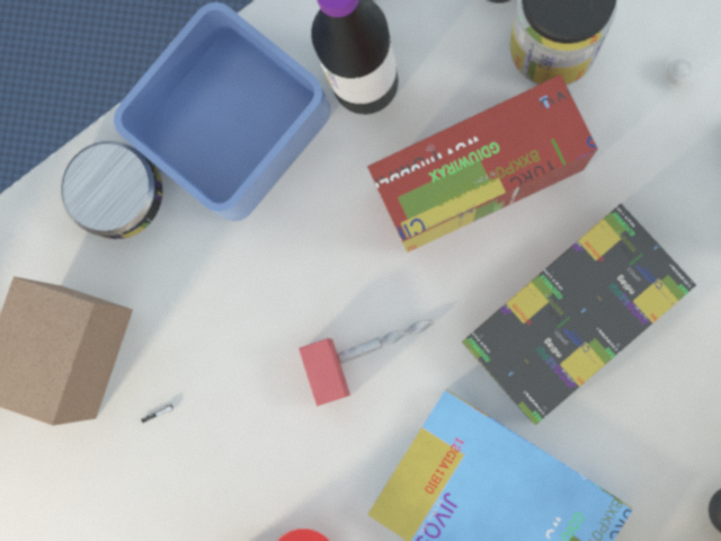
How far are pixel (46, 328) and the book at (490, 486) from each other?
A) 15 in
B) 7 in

A

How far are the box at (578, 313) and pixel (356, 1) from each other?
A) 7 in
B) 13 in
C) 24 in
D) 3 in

B

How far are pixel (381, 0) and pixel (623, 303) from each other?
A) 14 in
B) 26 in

A

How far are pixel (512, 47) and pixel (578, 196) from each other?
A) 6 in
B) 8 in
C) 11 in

A

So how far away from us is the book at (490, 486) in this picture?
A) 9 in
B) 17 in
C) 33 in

C

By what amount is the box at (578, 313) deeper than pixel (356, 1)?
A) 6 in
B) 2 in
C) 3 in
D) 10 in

A

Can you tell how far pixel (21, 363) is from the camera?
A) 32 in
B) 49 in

A

